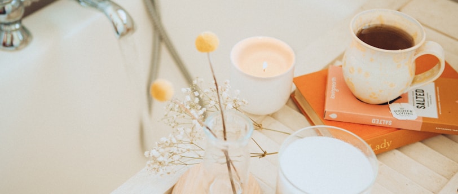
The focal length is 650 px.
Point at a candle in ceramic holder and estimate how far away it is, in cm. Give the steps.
Location: (263, 73)
Edges: (259, 36), (267, 114)
Size in pixels = sqrt((267 - 259)^2 + (114 - 36)^2) = 78 px
True size: about 9.5 cm
Depth = focal length * true size / size in pixels = 650 * 9.5 / 78 = 79.2 cm
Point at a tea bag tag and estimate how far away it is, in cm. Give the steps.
Location: (403, 111)
Edges: (390, 107), (417, 115)
Size in pixels = sqrt((417 - 390)^2 + (115 - 107)^2) = 28 px
True size: about 3.5 cm
Depth = focal length * true size / size in pixels = 650 * 3.5 / 28 = 81.2 cm
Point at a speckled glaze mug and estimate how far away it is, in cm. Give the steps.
Location: (385, 63)
Edges: (344, 78), (434, 42)
Size in pixels = sqrt((434 - 344)^2 + (78 - 42)^2) = 97 px
True size: about 11.2 cm
Depth = focal length * true size / size in pixels = 650 * 11.2 / 97 = 75.1 cm
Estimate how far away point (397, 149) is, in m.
0.792
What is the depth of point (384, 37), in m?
0.773
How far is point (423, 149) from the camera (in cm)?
78.9
